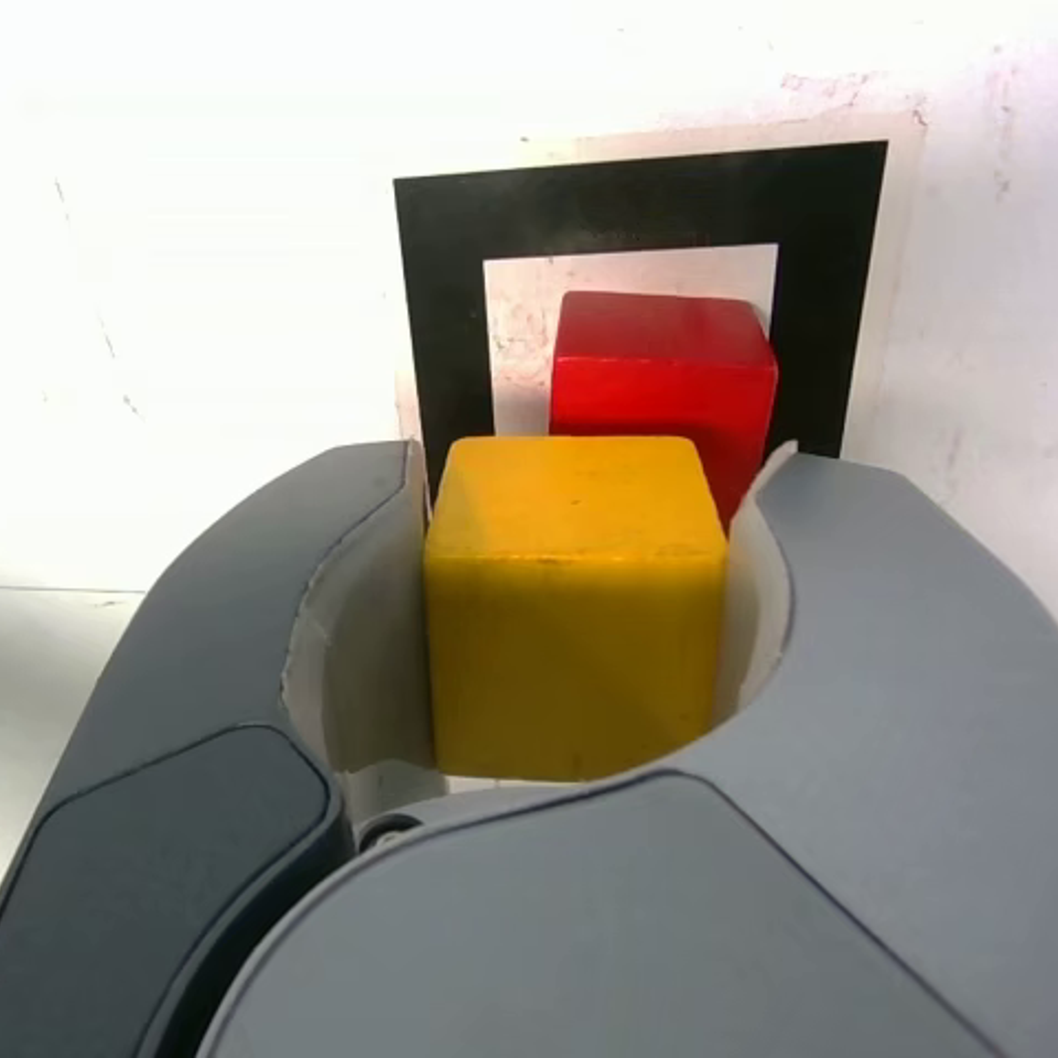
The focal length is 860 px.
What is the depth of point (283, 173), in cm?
18.7
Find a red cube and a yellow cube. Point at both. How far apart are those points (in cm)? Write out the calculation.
Red cube: pixel (642, 362), depth ~ 15.3 cm
Yellow cube: pixel (558, 627), depth ~ 11.3 cm
Offset across the image ~ 4.8 cm
Depth offset = 15.3 - 11.3 = 4.0 cm
Distance = sqrt(offset across the image**2 + depth offset**2) = sqrt(4.8**2 + 4.0**2) = 6.2 cm
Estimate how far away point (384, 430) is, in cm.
21.5
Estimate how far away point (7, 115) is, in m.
0.191
